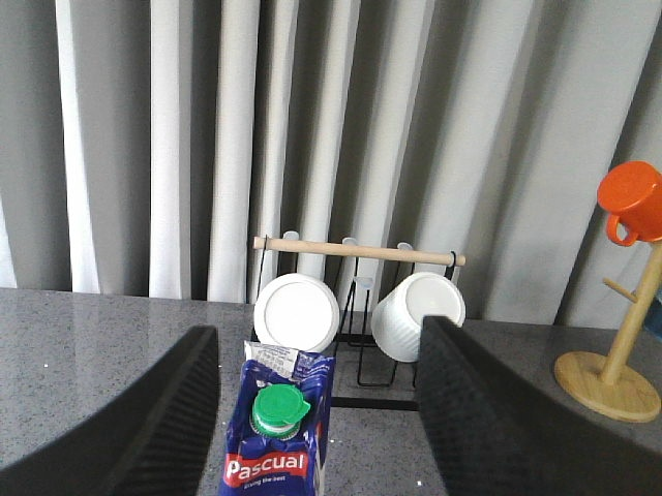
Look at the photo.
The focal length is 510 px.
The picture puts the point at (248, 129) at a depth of 67 cm.
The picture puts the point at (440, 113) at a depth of 71 cm.
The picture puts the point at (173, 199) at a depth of 70 cm.
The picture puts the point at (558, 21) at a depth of 66 cm.
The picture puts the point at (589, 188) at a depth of 73 cm.
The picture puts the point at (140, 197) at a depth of 73 cm.
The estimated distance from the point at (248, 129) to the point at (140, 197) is 20 cm.
